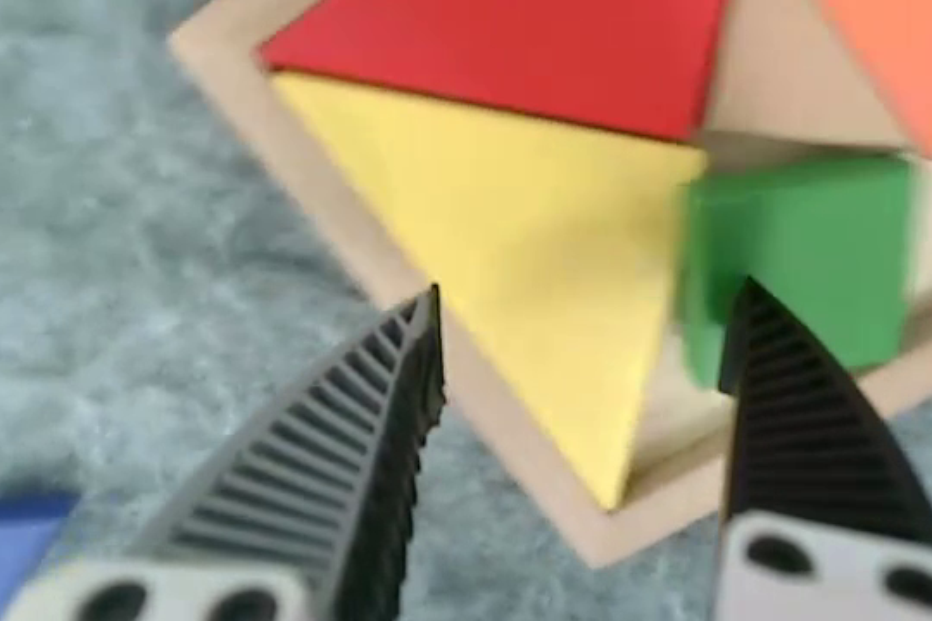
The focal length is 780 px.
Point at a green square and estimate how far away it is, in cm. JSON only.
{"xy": [818, 230], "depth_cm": 11.7}
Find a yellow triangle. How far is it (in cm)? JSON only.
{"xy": [542, 223], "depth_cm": 12.1}
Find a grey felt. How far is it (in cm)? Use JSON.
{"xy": [154, 287], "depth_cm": 12.7}
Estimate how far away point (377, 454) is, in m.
0.089
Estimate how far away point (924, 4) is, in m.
0.109
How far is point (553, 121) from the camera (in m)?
0.116
